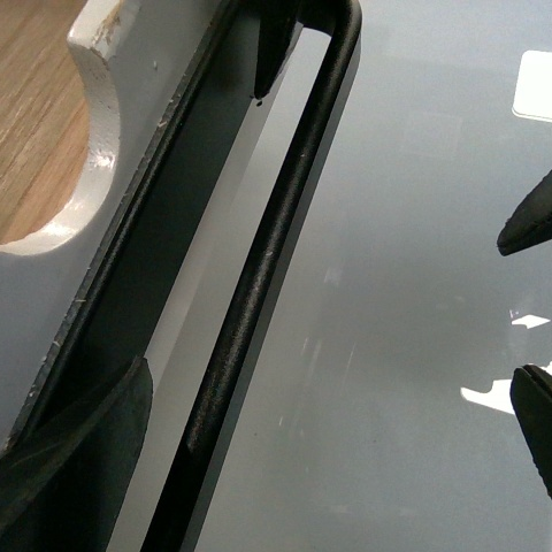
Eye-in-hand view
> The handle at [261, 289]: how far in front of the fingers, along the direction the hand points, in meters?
Approx. 0.006 meters.
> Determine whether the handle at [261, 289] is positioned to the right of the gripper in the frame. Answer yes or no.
No.
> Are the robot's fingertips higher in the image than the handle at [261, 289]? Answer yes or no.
No.
